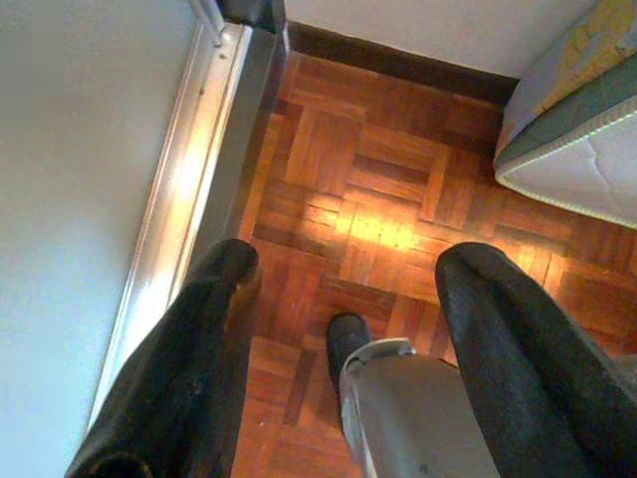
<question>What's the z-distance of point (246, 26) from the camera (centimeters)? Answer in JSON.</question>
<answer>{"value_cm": 56.4}</answer>
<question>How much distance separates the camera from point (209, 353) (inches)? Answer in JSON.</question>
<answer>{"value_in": 2.5}</answer>
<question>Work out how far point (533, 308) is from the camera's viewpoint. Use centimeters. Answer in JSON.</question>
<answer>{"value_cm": 6.9}</answer>
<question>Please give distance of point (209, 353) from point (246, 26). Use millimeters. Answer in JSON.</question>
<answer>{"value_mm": 602}</answer>
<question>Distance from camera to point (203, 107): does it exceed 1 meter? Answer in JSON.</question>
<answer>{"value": false}</answer>
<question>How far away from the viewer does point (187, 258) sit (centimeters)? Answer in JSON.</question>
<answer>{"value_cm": 53.6}</answer>
